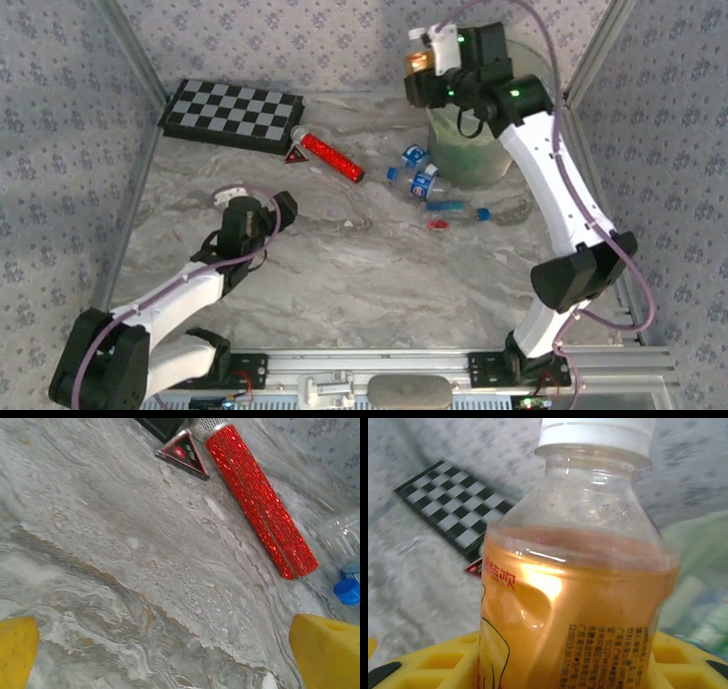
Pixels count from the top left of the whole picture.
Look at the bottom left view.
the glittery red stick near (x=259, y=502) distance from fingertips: 22 cm
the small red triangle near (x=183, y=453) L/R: Right
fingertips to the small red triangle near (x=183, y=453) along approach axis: 22 cm
